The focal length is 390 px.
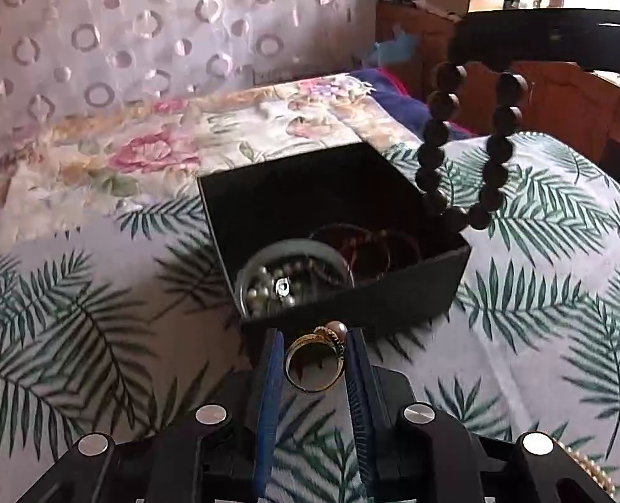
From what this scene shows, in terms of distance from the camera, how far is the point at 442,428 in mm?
71

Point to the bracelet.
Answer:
[468, 142]

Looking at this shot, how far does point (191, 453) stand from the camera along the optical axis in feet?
0.212

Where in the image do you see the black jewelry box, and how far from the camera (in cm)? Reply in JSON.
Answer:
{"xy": [354, 297], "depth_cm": 18.3}

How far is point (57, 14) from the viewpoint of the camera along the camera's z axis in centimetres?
131.1

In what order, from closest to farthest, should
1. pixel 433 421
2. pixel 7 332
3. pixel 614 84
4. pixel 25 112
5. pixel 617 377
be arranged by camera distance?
pixel 433 421, pixel 617 377, pixel 7 332, pixel 614 84, pixel 25 112

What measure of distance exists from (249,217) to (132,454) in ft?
0.709

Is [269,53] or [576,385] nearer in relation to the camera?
[576,385]

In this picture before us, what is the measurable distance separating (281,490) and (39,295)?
0.752ft

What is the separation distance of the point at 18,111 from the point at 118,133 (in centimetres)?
103.3

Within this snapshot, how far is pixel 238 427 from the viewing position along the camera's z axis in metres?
0.076

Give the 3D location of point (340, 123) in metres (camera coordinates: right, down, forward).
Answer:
(0.090, -0.380, 1.108)

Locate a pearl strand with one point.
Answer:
(591,471)

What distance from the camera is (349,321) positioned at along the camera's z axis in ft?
0.640

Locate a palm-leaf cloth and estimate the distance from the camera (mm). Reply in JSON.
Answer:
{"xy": [601, 294], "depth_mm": 237}

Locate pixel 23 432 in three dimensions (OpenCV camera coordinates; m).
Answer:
(-0.172, 0.110, 0.168)

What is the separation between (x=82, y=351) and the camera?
0.215 meters

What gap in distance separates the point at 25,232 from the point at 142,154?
418mm

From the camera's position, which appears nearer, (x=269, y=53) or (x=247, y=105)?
(x=247, y=105)

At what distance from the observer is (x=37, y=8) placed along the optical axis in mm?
1240

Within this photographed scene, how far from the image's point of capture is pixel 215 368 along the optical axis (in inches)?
8.32

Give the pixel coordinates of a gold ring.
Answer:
(314, 362)
